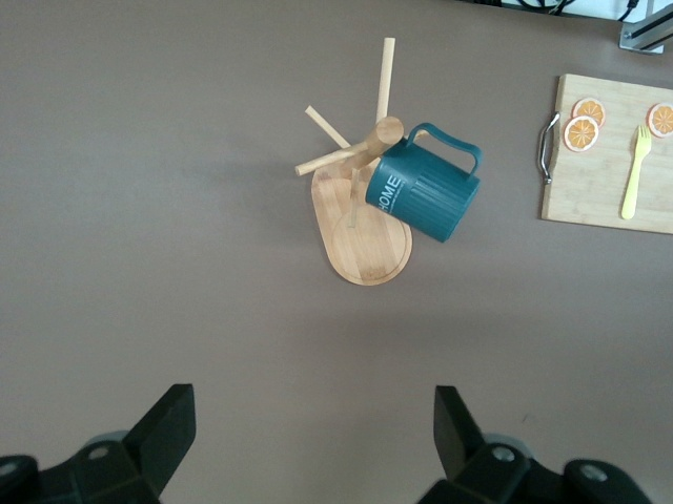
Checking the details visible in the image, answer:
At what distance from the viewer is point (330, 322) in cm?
65.9

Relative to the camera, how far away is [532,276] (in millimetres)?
696

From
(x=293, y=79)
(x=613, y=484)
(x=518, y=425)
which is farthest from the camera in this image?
(x=518, y=425)

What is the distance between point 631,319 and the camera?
2.383 feet

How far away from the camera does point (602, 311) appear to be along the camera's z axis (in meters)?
0.72

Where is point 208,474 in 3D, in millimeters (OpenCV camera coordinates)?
(-212, 353, 656)

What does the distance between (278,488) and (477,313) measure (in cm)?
44.4

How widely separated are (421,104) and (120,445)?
0.64 m

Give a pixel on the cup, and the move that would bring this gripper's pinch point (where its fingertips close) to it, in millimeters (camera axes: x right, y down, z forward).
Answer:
[426, 191], offset (95, -126, 236)

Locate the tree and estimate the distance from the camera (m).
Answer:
(363, 247), 0.644 m

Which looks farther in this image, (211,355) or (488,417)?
(488,417)

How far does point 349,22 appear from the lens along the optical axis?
0.62 m

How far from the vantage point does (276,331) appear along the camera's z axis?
649 millimetres

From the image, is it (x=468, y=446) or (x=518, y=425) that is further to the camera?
(x=518, y=425)

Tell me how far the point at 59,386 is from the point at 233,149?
0.45 meters

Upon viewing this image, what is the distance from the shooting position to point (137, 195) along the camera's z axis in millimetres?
606

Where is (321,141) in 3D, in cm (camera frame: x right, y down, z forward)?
(-2.9, -17.9, 63.2)

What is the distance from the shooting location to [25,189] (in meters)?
0.58

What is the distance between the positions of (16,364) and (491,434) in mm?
772
